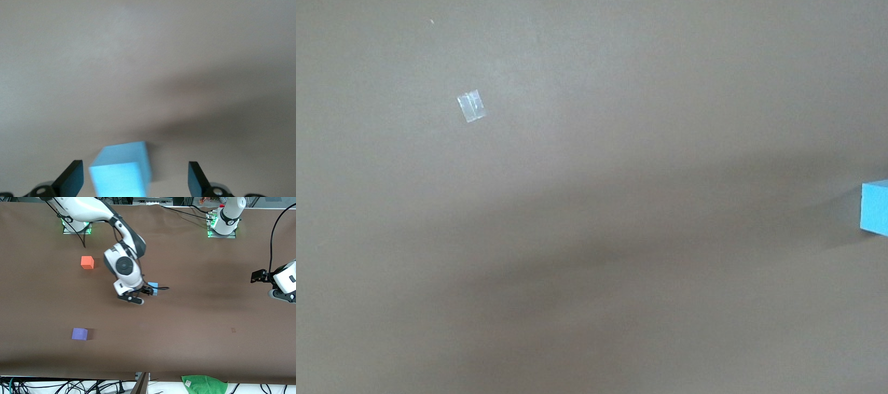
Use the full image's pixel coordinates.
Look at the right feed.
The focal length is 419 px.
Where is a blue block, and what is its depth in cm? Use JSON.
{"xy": [879, 210], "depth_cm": 51.2}
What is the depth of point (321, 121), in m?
0.46
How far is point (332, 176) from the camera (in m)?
0.47
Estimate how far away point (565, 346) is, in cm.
55.9
